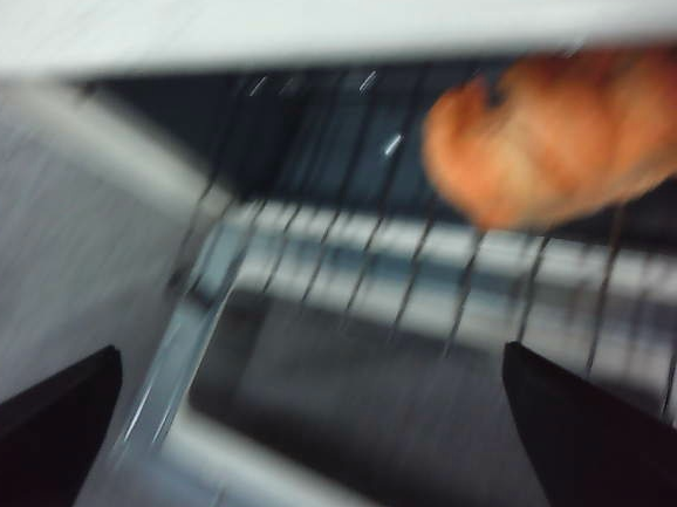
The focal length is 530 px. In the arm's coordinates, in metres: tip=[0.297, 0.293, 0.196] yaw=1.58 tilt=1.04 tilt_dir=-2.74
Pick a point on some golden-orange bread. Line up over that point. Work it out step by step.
Golden-orange bread: at (579, 137)
Spot straight below the gripper: (509, 461)
Gap right in the picture ≈ 0.067 m
Gap up in the picture ≈ 0.064 m
Picture right, in the arm's axes = (cos(yaw), sin(yaw)) = (cos(1.58), sin(1.58)) = (-0.009, 1.000)
Picture up, in the arm's axes = (-sin(yaw), cos(yaw)) = (-1.000, -0.009)
Move = gap right * picture right + gap up * picture up = 0.067 * (-0.009, 1.000) + 0.064 * (-1.000, -0.009) = (-0.065, 0.066) m
New position = tip + move = (0.297, 0.293) + (-0.065, 0.066) = (0.232, 0.359) m
Length of the move = sqrt((-0.065)^2 + 0.066^2) = 0.093 m
Lined up before moving (within 0.02 m)? 0.093 >= 0.02, so no
